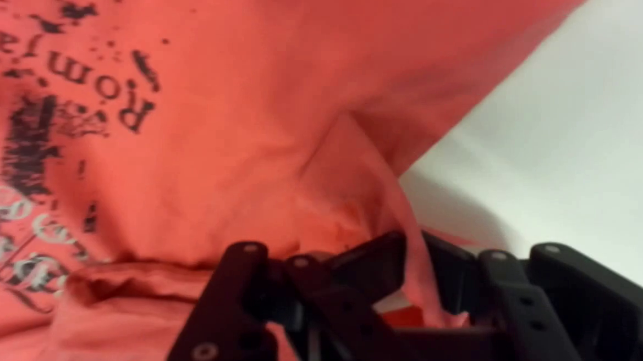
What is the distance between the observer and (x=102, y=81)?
17.8cm

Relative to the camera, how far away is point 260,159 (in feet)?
0.622

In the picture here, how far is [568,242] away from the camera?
7.75 inches

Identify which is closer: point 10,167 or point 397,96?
point 397,96

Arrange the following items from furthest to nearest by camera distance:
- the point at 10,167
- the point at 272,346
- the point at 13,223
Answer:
the point at 13,223 → the point at 10,167 → the point at 272,346

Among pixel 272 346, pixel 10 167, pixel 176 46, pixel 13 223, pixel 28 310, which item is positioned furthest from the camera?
pixel 28 310

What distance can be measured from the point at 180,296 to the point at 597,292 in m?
0.200

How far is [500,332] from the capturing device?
0.290 feet

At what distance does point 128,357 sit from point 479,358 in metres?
0.217

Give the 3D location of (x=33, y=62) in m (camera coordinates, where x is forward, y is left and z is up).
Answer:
(0.172, 0.123, 0.050)

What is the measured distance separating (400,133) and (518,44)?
56mm

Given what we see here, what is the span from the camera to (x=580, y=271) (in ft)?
0.367

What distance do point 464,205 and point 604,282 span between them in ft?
0.286

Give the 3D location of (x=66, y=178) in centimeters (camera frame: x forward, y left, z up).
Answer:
(19.9, 12.7, 0.1)

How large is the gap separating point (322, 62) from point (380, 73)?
2.4 cm

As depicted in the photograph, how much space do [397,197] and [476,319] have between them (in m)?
0.072

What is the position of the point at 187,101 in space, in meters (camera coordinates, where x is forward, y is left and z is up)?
(0.180, 0.060, 0.035)

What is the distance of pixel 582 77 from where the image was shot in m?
0.160

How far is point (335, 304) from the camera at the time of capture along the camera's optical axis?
100 mm

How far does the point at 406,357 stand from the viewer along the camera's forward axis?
7.6 centimetres

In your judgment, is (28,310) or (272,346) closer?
(272,346)

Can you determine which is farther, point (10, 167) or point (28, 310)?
point (28, 310)

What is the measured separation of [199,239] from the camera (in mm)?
216
